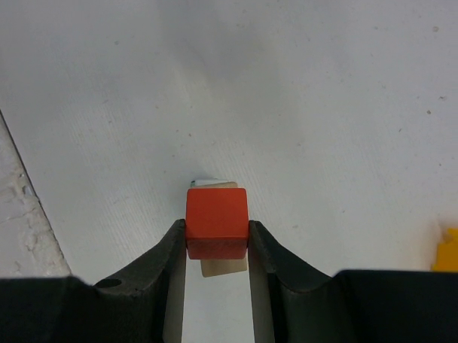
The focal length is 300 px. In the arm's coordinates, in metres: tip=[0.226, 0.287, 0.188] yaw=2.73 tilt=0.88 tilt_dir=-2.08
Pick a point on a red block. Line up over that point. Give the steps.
Red block: at (218, 213)
Spot straight below the gripper: (220, 220)
Offset right in the image ≈ -0.002 m
Offset up in the image ≈ 0.005 m
Image right, in the arm's axes = (cos(yaw), sin(yaw)) = (cos(2.73), sin(2.73)) = (-0.916, 0.400)
Image up, in the arm's axes = (-sin(yaw), cos(yaw)) = (-0.400, -0.916)
Move = offset right × image right + offset up × image up = -0.002 × (-0.916, 0.400) + 0.005 × (-0.400, -0.916) = (0.000, -0.005) m
New position = tip + move = (0.226, 0.287) + (0.000, -0.005) = (0.226, 0.282) m
Distance to move = √(0.000² + (-0.005)²) = 0.005 m
Lined up already (within 0.02 m)? 0.005 < 0.02, so yes
